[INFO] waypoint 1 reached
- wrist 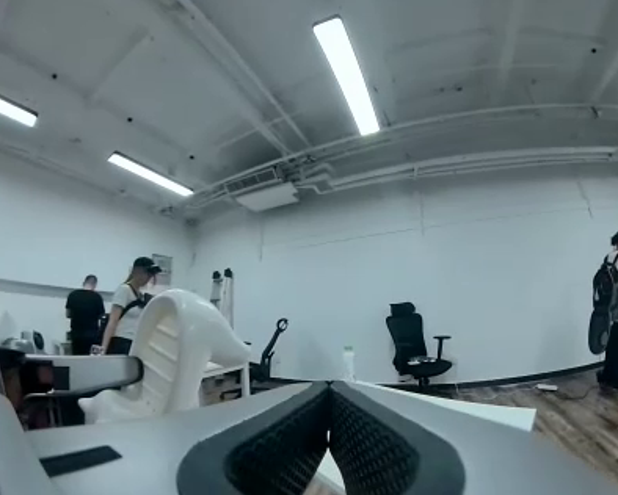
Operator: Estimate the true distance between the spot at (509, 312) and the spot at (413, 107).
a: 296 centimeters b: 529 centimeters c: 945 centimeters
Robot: a: 296 centimeters
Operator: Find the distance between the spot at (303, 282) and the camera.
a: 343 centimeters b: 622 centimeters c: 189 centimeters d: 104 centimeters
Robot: a: 343 centimeters
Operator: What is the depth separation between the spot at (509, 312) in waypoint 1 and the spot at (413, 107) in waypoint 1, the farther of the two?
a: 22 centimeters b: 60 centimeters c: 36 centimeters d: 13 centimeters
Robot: b: 60 centimeters
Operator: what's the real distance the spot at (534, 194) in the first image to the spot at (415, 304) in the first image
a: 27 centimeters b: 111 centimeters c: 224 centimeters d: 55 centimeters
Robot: c: 224 centimeters
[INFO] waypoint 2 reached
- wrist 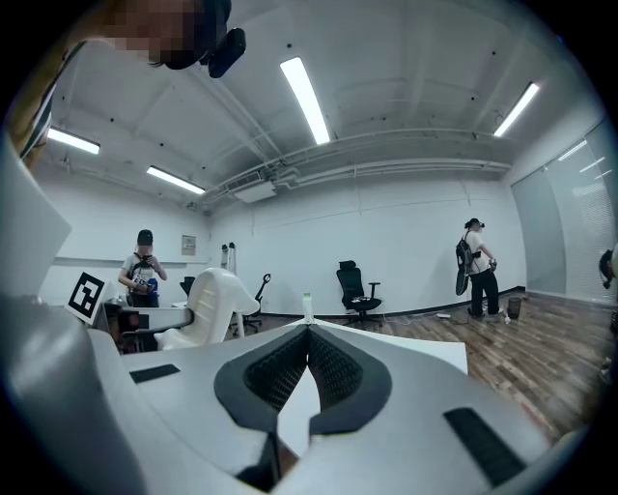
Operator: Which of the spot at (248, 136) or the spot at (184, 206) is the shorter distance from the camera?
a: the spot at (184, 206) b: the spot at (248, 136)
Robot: b: the spot at (248, 136)
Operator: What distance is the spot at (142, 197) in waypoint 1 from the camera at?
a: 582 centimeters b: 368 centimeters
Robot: b: 368 centimeters
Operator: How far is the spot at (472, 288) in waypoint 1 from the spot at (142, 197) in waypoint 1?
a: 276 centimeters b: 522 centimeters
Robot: b: 522 centimeters
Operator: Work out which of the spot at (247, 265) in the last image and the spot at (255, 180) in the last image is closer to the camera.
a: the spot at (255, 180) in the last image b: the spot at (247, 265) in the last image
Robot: a: the spot at (255, 180) in the last image
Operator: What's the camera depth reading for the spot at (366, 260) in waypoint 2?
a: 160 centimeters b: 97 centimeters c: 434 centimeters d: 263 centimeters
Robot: d: 263 centimeters
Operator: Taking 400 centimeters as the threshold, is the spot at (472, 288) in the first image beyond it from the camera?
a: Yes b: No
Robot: b: No
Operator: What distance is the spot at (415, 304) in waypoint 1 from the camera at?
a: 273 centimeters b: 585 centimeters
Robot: a: 273 centimeters
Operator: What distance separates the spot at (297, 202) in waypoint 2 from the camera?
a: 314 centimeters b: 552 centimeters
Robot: a: 314 centimeters
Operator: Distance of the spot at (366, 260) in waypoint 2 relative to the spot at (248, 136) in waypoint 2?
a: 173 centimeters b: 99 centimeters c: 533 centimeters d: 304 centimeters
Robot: d: 304 centimeters
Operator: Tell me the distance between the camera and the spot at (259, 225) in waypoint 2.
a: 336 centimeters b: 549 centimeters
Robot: a: 336 centimeters
